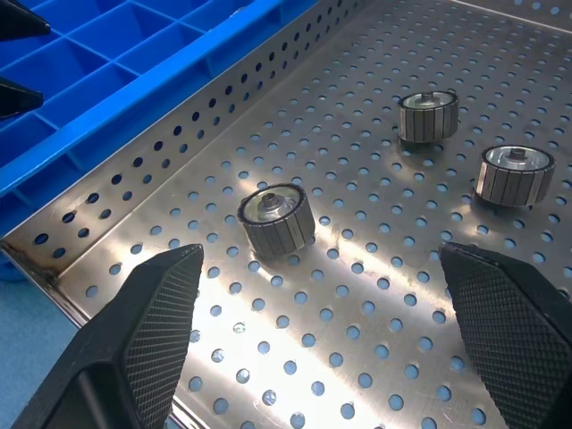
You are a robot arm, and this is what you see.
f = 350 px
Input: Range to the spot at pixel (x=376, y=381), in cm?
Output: About 18.9 cm from the camera.
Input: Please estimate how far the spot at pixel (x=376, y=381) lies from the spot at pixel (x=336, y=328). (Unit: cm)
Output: About 3.4 cm.
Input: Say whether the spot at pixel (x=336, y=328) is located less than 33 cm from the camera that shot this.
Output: yep
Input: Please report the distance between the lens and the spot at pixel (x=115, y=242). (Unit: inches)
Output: It's 9.8 in away.
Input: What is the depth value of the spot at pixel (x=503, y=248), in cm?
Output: 22.6 cm from the camera.
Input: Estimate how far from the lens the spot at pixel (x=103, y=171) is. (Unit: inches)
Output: It's roughly 9.0 in from the lens.
